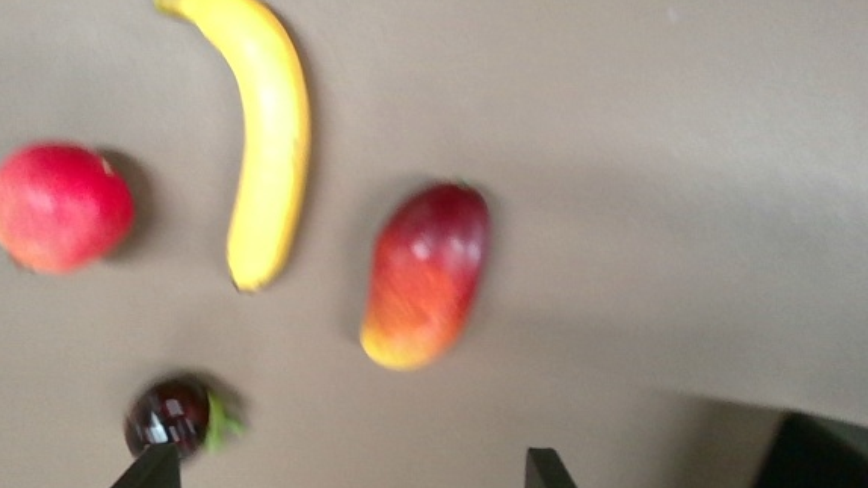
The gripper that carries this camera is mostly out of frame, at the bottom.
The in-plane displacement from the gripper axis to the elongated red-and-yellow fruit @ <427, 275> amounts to 3.2 centimetres right and 3.7 centimetres up.
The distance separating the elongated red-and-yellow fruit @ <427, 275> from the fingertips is 17.9 centimetres.
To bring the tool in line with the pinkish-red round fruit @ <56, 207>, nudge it left.
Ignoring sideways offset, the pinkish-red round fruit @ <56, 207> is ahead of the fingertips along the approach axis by 17.7 centimetres.
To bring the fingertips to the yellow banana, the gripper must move 6.4 centimetres left, 11.6 centimetres up and 18.8 centimetres forward.
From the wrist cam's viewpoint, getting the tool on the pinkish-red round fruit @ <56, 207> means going up.
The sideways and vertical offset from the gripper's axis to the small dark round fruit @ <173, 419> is 12.9 centimetres left and 6.0 centimetres down.
